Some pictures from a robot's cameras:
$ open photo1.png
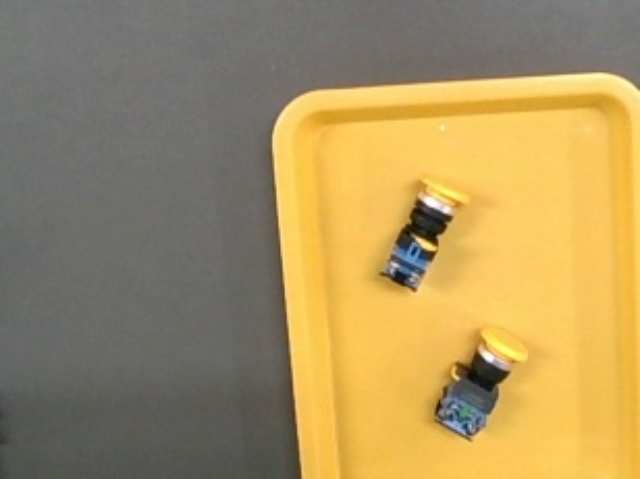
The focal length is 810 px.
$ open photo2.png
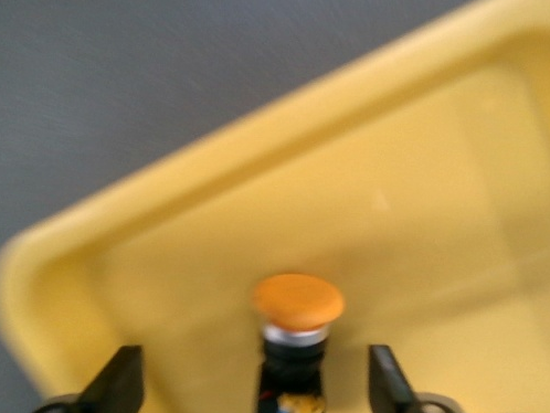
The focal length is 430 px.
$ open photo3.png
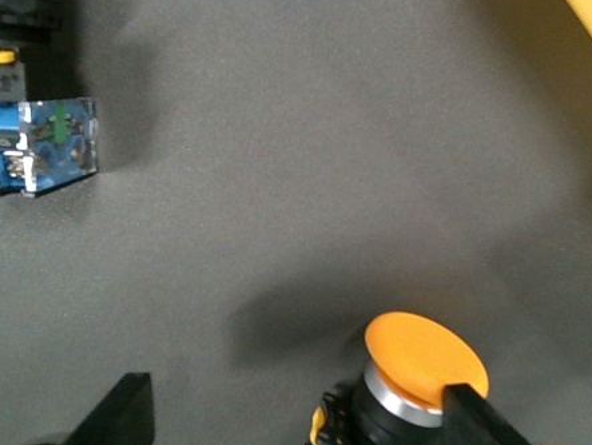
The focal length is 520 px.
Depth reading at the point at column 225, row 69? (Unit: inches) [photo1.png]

23.7

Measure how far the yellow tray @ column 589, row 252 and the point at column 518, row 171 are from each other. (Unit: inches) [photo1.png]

3.2

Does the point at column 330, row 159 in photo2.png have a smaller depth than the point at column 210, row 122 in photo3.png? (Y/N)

N.

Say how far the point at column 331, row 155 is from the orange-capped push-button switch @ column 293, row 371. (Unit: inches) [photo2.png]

3.7

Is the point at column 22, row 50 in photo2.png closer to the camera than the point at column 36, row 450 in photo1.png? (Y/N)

Y.

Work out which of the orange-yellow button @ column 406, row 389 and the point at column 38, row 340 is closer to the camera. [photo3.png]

orange-yellow button @ column 406, row 389

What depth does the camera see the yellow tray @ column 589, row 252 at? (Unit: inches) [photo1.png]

22.8

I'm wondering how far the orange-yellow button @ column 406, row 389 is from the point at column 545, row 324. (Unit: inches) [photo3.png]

2.2

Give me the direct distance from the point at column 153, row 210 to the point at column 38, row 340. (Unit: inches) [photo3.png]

2.5

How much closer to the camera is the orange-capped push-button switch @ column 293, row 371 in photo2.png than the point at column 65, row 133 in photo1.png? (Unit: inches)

17.9

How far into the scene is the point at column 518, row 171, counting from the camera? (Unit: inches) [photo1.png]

22.8

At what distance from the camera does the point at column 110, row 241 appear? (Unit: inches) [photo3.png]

6.8

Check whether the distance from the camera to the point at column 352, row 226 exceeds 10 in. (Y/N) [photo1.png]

Y.

